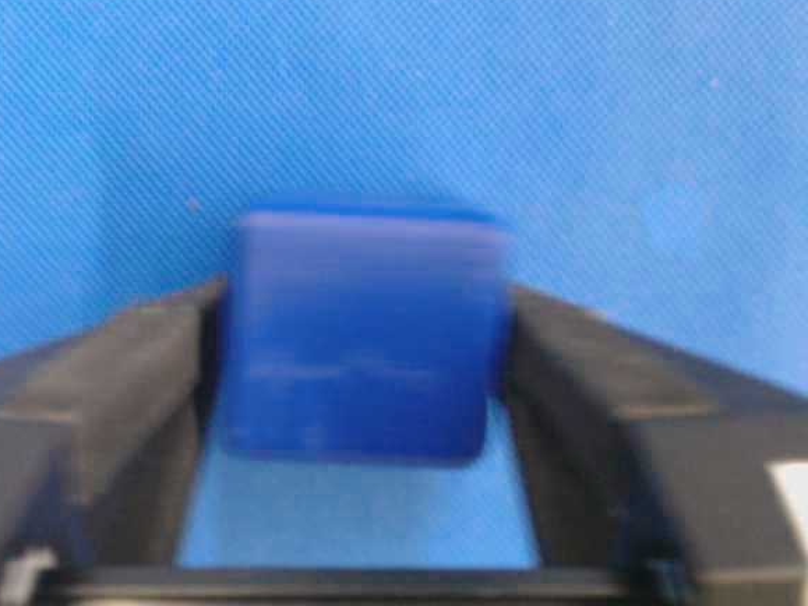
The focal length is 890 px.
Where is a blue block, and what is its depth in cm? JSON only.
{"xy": [369, 309], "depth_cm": 13.5}
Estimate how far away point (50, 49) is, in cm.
16.5
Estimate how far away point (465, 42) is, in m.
0.17
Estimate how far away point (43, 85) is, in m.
0.17
